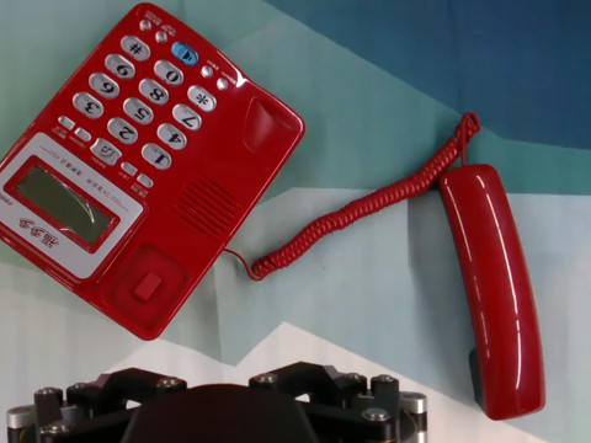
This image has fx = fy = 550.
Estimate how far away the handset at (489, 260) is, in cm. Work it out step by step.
Physical size ~ 19.2 cm
Edges: (473, 165), (516, 416)
Size in pixels = sqrt((516 - 473)**2 + (416 - 165)**2) = 255 px
Depth = focal length * physical size / size in pixels = 550 * 19.2 / 255 = 41.4 cm
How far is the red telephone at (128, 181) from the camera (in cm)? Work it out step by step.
Physical size ~ 20.3 cm
Edges: (56, 279), (223, 56)
Size in pixels = sqrt((223 - 56)**2 + (279 - 56)**2) = 279 px
Depth = focal length * physical size / size in pixels = 550 * 20.3 / 279 = 40.0 cm
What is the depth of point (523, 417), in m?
0.45
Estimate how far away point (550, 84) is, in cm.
44.5
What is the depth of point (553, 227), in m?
0.45
